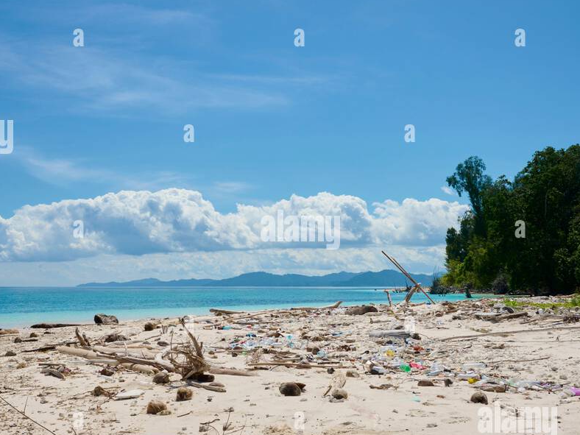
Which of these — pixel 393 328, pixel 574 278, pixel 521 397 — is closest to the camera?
pixel 521 397

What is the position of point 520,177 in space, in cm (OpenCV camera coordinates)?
(1787, -300, 3925)

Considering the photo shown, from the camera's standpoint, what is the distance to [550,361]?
8618 millimetres

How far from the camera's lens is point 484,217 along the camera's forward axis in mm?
50136

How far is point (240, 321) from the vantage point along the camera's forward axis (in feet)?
61.7

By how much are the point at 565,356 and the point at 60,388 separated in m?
8.70

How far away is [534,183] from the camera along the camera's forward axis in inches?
1465

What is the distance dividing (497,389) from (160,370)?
538 centimetres

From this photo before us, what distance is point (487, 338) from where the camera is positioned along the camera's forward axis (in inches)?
464

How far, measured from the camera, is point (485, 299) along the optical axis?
29.4 metres

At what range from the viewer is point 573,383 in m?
7.04

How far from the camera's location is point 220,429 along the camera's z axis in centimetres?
522

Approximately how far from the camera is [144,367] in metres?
8.91

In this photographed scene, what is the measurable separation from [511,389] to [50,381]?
737 cm

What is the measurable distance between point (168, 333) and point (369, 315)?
325 inches

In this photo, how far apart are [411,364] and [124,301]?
51098mm

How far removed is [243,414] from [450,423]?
7.74ft

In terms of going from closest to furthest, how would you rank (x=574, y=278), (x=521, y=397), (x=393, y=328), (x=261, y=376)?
(x=521, y=397), (x=261, y=376), (x=393, y=328), (x=574, y=278)

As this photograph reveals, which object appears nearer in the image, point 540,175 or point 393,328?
point 393,328

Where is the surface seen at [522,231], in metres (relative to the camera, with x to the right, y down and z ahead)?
(16.94, 1.08, 36.50)

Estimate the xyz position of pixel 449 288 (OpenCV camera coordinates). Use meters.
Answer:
(18.01, 8.06, 56.13)

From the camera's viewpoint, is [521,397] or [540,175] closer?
[521,397]

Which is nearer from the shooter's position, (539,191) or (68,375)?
(68,375)
